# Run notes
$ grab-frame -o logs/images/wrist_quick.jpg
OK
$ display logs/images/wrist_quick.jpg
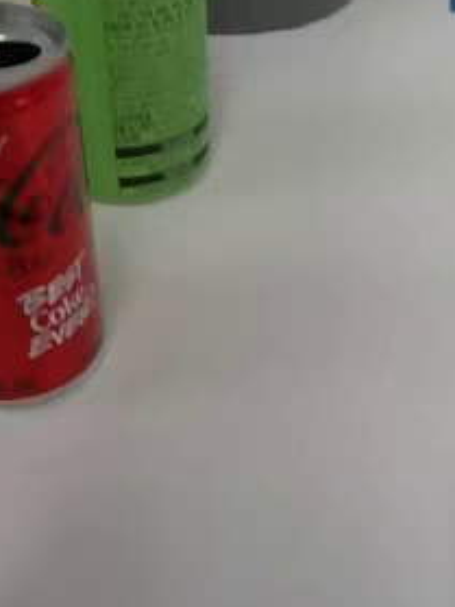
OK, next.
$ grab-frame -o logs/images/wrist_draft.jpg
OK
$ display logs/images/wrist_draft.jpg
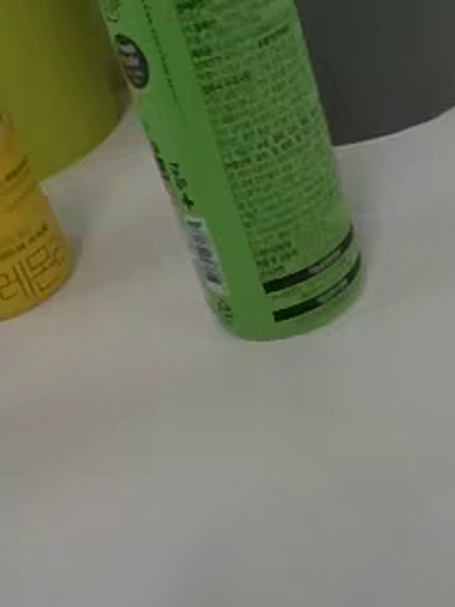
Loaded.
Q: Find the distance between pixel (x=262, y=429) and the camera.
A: ~28.8cm
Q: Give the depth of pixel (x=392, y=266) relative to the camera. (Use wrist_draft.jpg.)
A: ~34.4cm
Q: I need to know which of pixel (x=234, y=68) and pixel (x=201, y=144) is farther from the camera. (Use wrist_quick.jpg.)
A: pixel (x=234, y=68)
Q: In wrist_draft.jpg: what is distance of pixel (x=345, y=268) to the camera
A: ~32.1cm
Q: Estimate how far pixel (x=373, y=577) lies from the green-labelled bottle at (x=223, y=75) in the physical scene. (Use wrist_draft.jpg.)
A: ~15.3cm
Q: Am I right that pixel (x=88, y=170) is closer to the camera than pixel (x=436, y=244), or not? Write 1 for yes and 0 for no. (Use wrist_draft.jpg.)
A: 0
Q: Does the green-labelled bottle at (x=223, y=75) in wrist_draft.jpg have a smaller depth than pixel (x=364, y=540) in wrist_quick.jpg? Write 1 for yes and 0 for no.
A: 0
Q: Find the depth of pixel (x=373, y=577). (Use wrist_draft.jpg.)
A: ~23.0cm
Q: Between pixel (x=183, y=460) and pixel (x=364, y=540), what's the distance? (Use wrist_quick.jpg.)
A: ~5.2cm
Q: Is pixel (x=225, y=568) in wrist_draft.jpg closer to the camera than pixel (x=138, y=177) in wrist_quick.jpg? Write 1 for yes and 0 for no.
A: 1
